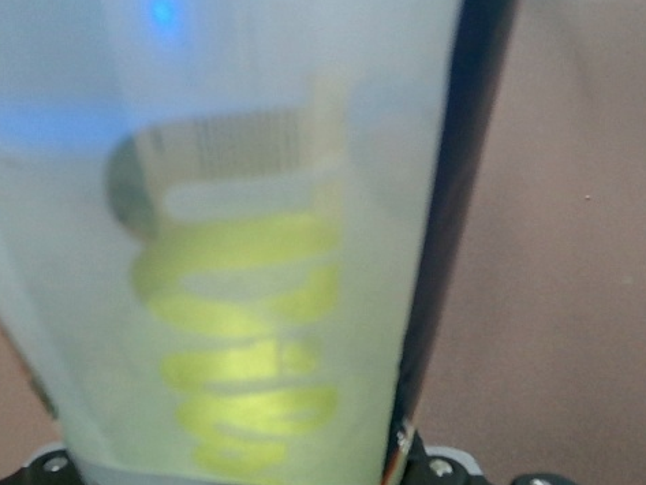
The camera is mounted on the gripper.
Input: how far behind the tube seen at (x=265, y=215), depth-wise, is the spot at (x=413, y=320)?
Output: 115 millimetres.
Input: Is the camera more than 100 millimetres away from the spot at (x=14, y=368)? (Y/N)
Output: Y.
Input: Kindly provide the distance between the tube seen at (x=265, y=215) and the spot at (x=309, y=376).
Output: 24 millimetres.
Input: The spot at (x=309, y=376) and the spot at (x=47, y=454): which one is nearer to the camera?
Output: The spot at (x=309, y=376).
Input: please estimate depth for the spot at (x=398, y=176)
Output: 67 millimetres.
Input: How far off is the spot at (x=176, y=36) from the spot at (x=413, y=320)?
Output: 139 millimetres.
